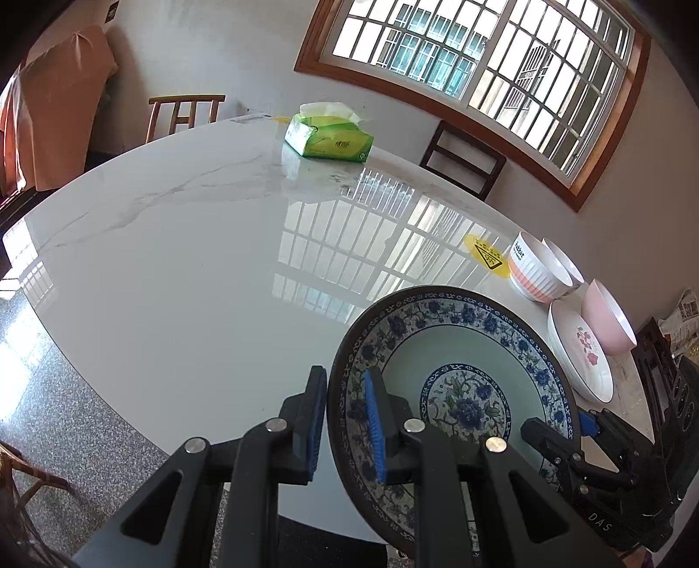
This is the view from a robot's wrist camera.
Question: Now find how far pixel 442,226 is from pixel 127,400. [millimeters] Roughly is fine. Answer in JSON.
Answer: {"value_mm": 416}

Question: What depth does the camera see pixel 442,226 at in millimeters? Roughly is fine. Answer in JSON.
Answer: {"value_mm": 374}

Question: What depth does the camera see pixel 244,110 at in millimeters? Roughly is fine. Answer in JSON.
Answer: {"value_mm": 1019}

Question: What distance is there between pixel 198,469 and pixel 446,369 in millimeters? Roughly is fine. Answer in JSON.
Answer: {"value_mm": 161}

